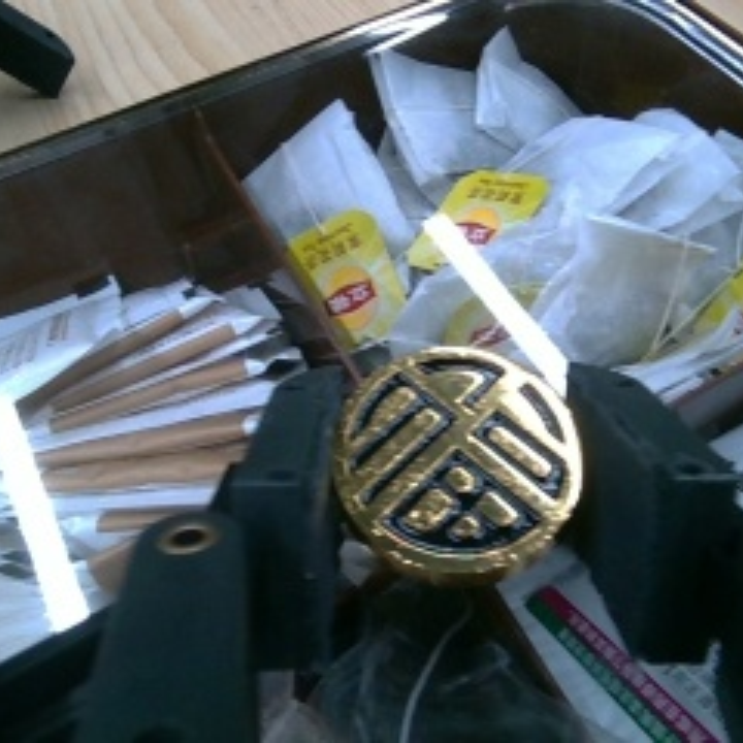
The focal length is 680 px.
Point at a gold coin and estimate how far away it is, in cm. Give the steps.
Pixel: (456, 465)
Edge pixels: (458, 348), (458, 583)
Size in pixels = 583 - 348 = 235 px
True size ≈ 3.2 cm
Distance = focal length × true size / size in pixels = 680 × 3.2 / 235 = 9.3 cm
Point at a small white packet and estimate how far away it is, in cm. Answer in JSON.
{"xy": [524, 106], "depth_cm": 18.6}
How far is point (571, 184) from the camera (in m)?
0.152
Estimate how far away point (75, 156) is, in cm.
16.0
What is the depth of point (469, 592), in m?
0.112
